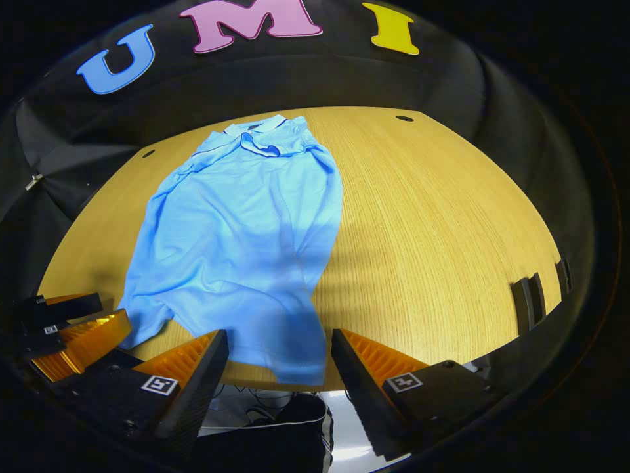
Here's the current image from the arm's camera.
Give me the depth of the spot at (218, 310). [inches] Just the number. 6.4
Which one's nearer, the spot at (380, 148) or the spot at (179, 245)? spot at (179, 245)
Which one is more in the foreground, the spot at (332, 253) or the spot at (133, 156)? spot at (332, 253)
